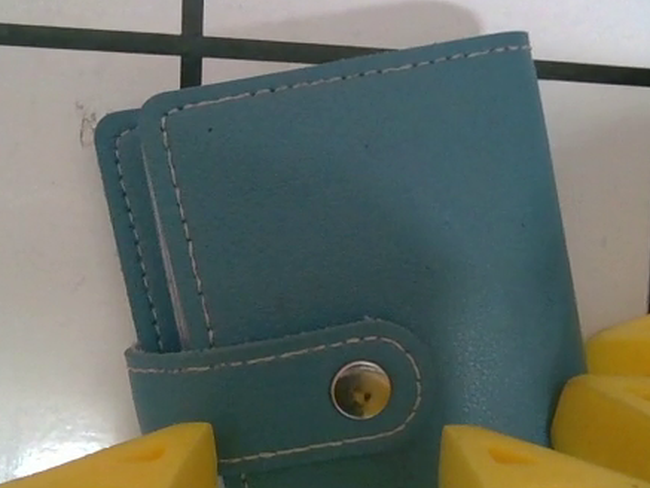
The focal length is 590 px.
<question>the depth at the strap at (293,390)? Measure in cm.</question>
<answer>The camera sees the strap at (293,390) at a depth of 9.5 cm.</answer>
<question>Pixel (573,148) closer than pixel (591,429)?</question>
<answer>No</answer>
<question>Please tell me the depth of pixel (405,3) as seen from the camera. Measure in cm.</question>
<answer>The range from the camera to pixel (405,3) is 11.5 cm.</answer>
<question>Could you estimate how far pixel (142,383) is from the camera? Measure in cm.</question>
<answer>The picture puts pixel (142,383) at a depth of 9.7 cm.</answer>
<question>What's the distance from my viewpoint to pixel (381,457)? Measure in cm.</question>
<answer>From the lens, pixel (381,457) is about 9.9 cm away.</answer>
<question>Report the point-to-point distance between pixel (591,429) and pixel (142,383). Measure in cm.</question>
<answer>The segment joining pixel (591,429) and pixel (142,383) has a length of 7.3 cm.</answer>
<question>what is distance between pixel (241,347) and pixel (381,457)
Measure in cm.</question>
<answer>In the real scene, pixel (241,347) and pixel (381,457) are separated by 3.0 cm, point to point.</answer>
